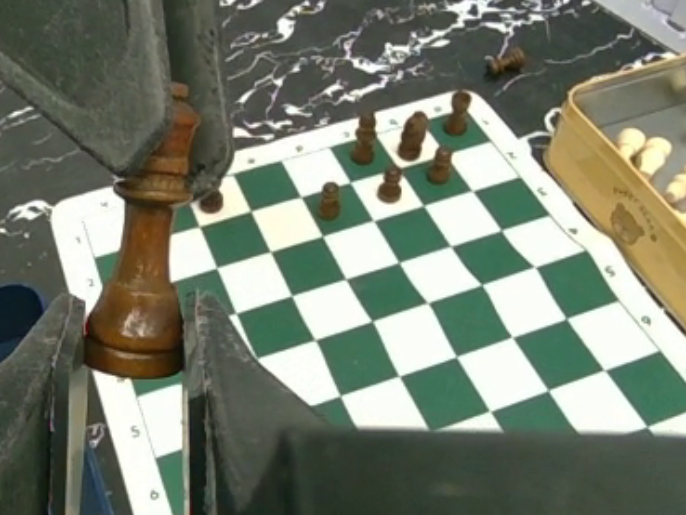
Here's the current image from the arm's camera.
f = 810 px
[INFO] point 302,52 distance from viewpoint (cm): 65.9
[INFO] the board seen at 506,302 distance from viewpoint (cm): 52.3
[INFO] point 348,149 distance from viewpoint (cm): 59.4
